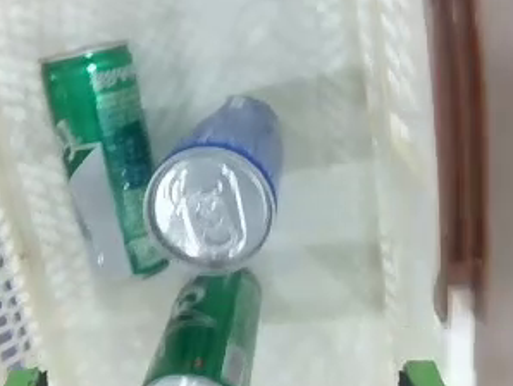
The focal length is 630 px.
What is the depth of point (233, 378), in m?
0.280
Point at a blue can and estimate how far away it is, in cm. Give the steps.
Pixel: (210, 200)
Edges: (181, 142), (269, 229)
Size in pixels = √((269 - 181)² + (229 - 142)²) = 124 px
Physical size ≈ 4.8 cm
Distance = focal length · physical size / size in pixels = 630 · 4.8 / 124 = 24.4 cm
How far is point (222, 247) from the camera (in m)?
0.244
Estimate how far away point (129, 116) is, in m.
0.332
